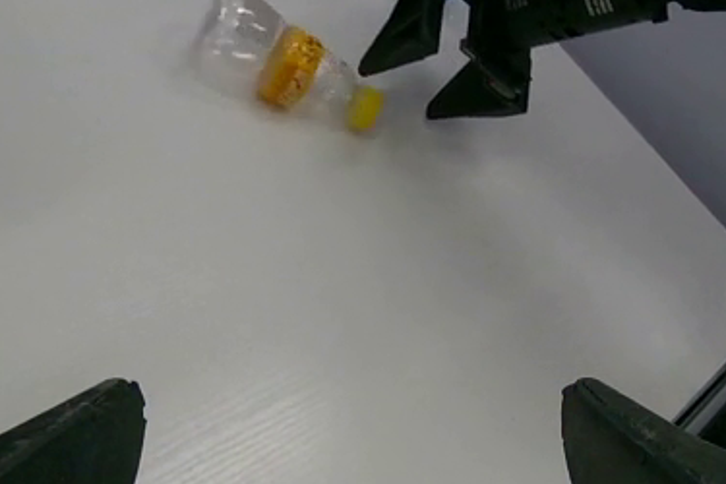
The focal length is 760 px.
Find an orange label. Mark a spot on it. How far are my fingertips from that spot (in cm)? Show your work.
Where the fingertips would meet: pixel (351, 380), depth ≈ 14.9 cm
Orange label: pixel (295, 59), depth ≈ 55.9 cm
Forward = object depth − fingertip depth = 55.9 − 14.9 = 41.0 cm
Right of the fingertips ≈ -5.8 cm
Down from the fingertips ≈ -19.2 cm
Straight-line distance = √(forward² + right² + down²) = √(41.0² + (-5.8)² + (-19.2)²) = 45.6 cm
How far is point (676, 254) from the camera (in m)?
0.72
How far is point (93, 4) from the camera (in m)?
0.55
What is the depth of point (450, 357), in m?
0.52
